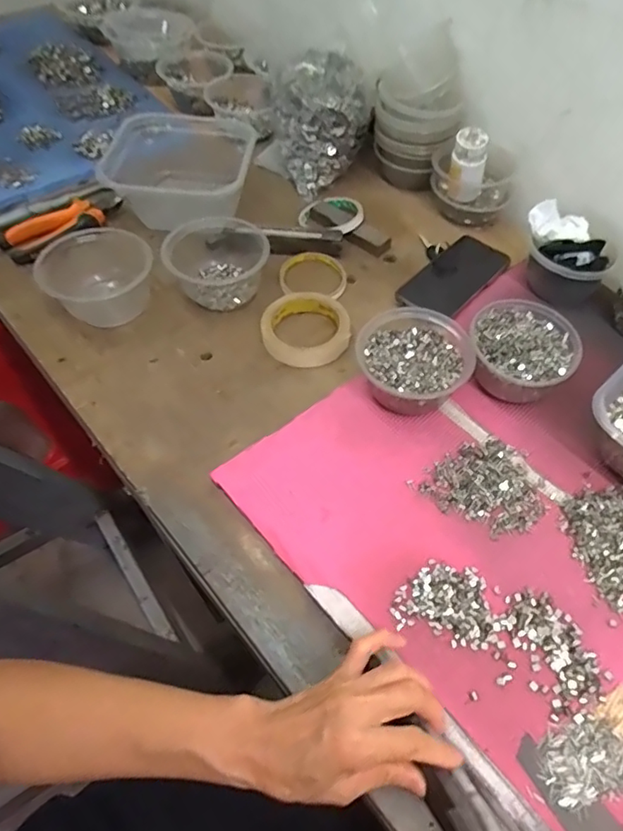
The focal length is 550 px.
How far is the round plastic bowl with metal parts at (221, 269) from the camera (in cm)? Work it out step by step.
Endpoints: (160, 255), (269, 255)
True size ≈ 13.0 cm
Size in the image = 269 - 160 = 109 px
Distance from the camera = focal length · true size / size in the image = 550 · 13.0 / 109 = 65.6 cm
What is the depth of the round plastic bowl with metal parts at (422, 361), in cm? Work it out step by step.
Endpoints: (356, 359), (475, 359)
True size ≈ 12.3 cm
Size in the image = 475 - 356 = 119 px
Distance from the camera = focal length · true size / size in the image = 550 · 12.3 / 119 = 56.8 cm
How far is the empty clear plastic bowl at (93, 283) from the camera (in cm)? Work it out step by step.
Endpoints: (32, 268), (152, 268)
True size ≈ 13.4 cm
Size in the image = 152 - 32 = 120 px
Distance from the camera = focal length · true size / size in the image = 550 · 13.4 / 120 = 61.4 cm
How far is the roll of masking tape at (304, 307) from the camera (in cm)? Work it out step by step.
Endpoints: (260, 330), (351, 330)
True size ≈ 10.5 cm
Size in the image = 351 - 260 = 91 px
Distance from the camera = focal length · true size / size in the image = 550 · 10.5 / 91 = 63.5 cm
